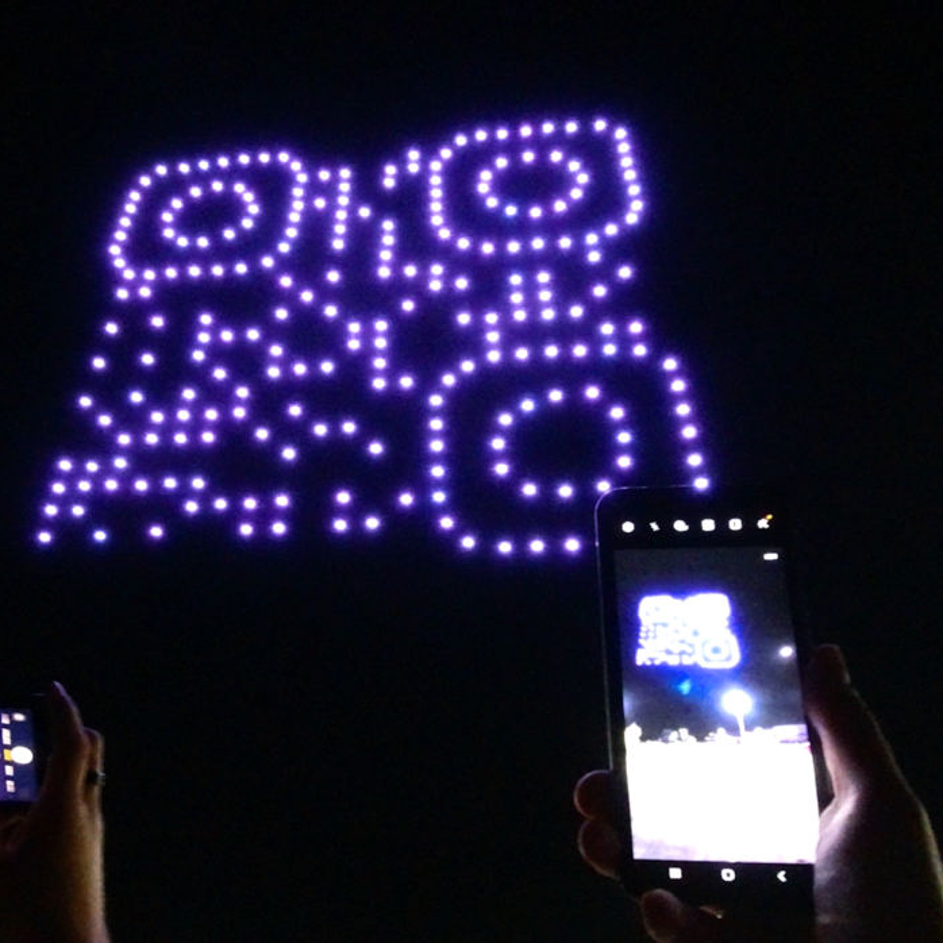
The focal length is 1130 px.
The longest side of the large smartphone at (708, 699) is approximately 16cm.
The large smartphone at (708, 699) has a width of 7cm.
